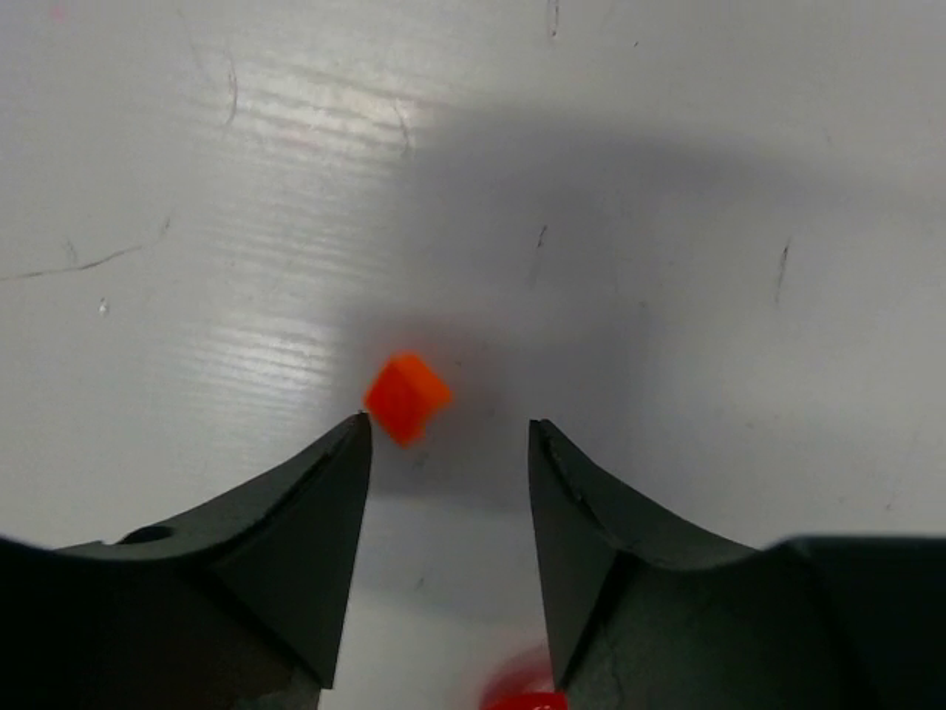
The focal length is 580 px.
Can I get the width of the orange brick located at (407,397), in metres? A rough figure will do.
I'd put it at 0.02 metres.

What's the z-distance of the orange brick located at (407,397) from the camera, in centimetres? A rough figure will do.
About 16 centimetres.

